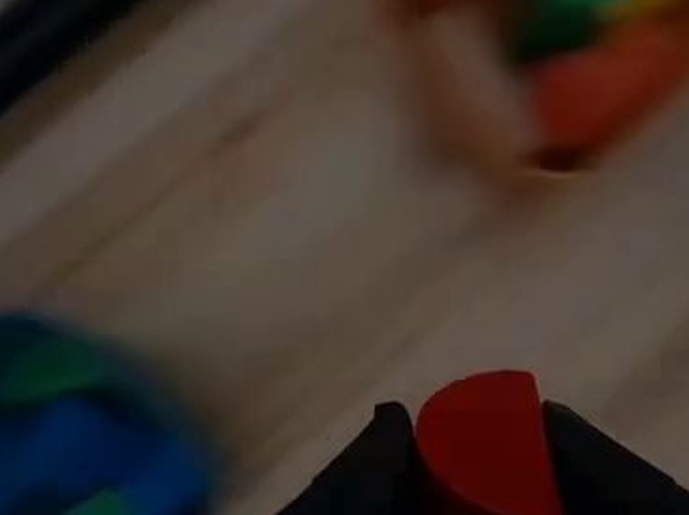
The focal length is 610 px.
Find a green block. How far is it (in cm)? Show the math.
Location: (57, 367)
Endpoints: (1, 382), (99, 356)
Size in the image = √((99 - 1)² + (382 - 356)²) = 101 px
Real size ≈ 3.3 cm
Distance = focal length · real size / size in the image = 610 · 3.3 / 101 = 19.9 cm
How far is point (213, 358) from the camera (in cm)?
24.7
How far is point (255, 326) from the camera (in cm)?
24.8
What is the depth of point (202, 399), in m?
0.247
